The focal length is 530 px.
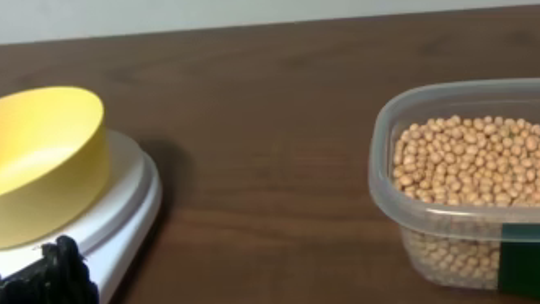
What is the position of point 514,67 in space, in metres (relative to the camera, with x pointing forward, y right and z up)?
(0.446, 0.220, 0.075)

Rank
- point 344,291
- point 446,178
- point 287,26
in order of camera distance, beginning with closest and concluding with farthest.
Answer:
point 446,178 < point 344,291 < point 287,26

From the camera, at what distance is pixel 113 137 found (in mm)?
411

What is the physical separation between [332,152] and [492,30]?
9.57 inches

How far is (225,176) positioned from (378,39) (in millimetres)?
242

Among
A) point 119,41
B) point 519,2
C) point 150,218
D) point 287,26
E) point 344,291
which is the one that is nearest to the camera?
point 344,291

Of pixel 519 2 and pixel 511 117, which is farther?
pixel 519 2

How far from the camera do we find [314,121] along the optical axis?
1.463 ft

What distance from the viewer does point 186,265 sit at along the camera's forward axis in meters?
0.35

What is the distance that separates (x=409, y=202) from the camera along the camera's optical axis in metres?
0.24

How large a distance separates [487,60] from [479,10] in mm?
117

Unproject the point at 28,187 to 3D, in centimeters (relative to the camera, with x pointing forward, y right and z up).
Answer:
(29.9, -12.5, -1.8)

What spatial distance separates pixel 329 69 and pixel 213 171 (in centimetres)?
16.8

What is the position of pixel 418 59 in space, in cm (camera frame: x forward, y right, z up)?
(49.5, 14.5, 9.0)

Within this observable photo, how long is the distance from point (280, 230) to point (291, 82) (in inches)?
7.79

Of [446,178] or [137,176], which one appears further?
[137,176]

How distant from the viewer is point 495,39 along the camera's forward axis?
0.49 metres

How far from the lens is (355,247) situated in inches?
12.79

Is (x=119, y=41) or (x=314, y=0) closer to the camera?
(x=314, y=0)

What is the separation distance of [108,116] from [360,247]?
11.94 inches

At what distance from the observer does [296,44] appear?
573 millimetres

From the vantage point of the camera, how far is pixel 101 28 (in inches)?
26.98

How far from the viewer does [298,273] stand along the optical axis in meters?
0.32
